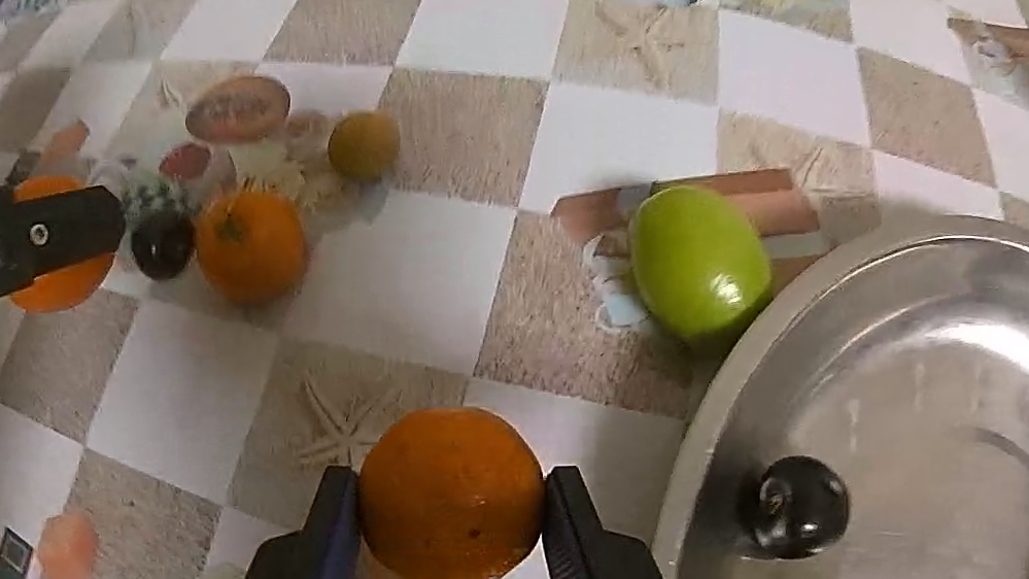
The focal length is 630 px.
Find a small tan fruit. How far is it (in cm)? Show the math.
Location: (365, 146)
Edges: (328, 146), (399, 146)
Size in the image = 399 - 328 = 71 px
Physical size ≈ 2.6 cm
Distance from the camera = focal length × physical size / size in the image = 630 × 2.6 / 71 = 23.1 cm
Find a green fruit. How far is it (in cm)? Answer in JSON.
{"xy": [696, 253], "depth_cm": 16.3}
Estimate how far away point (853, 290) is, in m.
0.157
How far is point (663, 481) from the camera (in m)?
0.173
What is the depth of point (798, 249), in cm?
19.2
